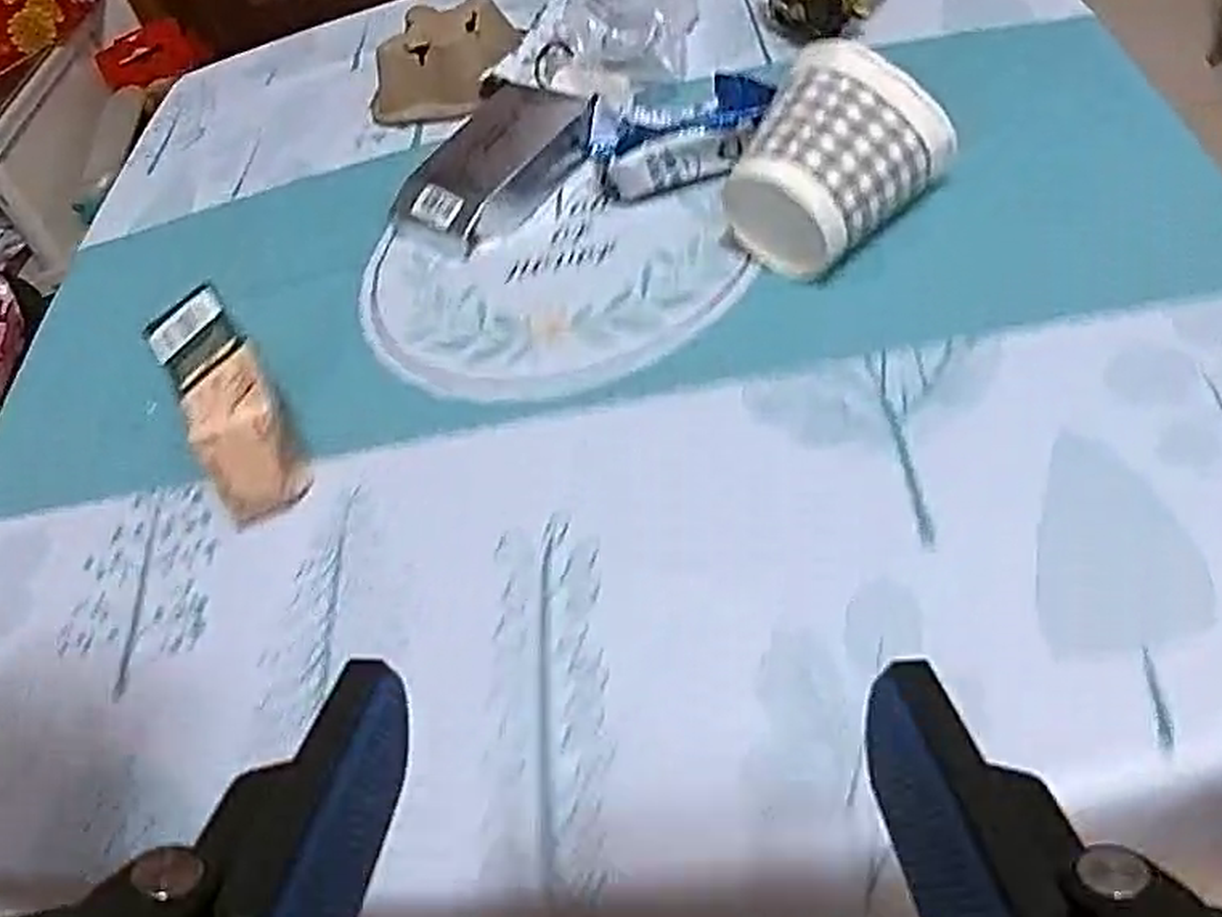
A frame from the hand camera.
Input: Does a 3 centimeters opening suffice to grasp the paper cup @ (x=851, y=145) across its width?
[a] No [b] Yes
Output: a
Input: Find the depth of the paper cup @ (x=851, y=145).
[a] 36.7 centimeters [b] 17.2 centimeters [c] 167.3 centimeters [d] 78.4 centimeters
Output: a
